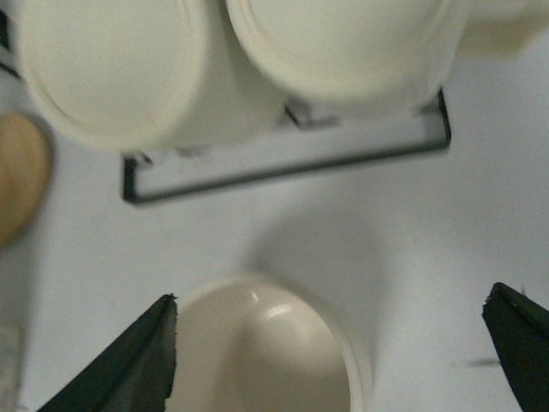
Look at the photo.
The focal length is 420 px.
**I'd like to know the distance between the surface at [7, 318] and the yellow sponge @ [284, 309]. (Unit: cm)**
yellow sponge not found

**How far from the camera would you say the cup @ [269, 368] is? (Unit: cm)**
24.7

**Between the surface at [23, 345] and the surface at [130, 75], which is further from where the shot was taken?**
surface at [23, 345]

